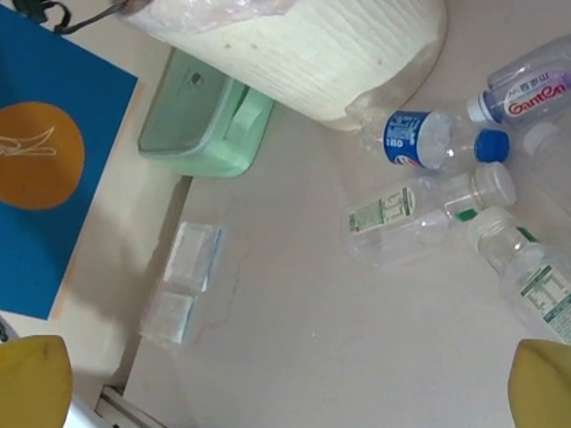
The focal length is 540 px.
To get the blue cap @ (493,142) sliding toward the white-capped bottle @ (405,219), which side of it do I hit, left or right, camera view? Right
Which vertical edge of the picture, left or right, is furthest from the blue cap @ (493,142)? Left
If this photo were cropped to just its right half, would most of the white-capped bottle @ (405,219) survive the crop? Yes
